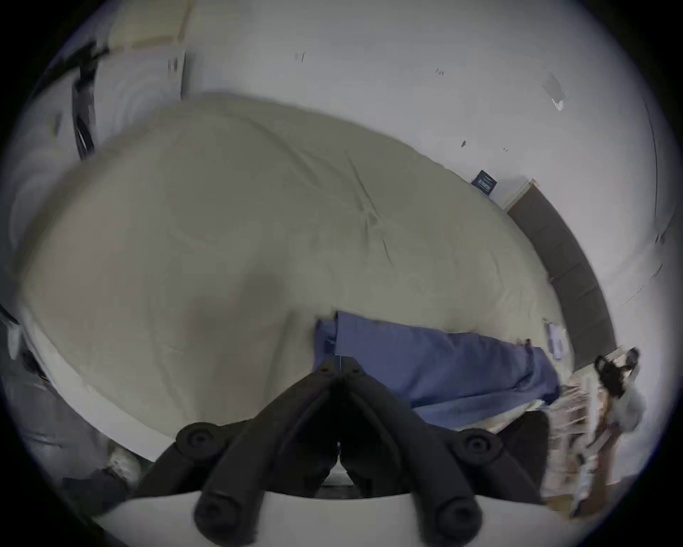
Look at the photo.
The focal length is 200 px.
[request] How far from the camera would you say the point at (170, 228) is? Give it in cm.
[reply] 20.2 centimeters from the camera.
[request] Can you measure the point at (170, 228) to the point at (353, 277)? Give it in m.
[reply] About 0.262 meters, straight-line.
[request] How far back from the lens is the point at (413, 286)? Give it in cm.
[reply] Roughly 30.1 centimeters from the viewpoint.
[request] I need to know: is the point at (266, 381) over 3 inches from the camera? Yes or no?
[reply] Yes.
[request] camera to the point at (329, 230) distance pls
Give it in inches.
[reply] I'd estimate 11.6 inches.
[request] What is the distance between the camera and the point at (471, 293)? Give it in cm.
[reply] That's 36.1 centimeters.
